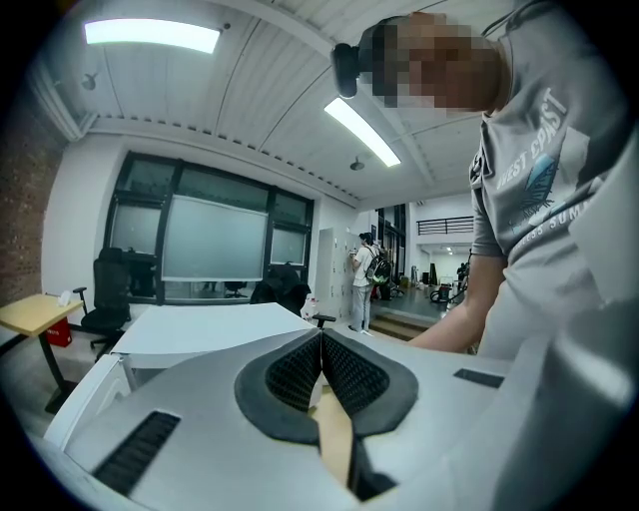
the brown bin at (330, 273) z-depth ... Not in the image
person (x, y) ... (364, 279)
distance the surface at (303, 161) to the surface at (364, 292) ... 2.48 m
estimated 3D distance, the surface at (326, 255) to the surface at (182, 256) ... 2.42 m
